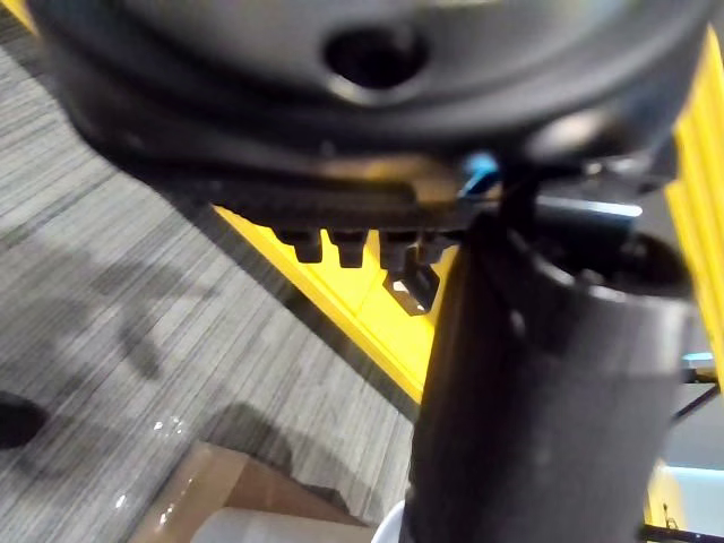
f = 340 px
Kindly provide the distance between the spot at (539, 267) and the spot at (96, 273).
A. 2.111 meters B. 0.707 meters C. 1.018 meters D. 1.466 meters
B
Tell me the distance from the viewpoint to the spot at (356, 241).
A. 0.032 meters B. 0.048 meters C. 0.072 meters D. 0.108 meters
D
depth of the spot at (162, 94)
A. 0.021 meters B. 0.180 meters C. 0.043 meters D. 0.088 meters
C
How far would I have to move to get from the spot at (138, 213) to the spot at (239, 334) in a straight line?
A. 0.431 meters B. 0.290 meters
B
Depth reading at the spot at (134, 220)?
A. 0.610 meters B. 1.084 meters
A
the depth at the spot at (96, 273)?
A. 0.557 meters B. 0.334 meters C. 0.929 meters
A
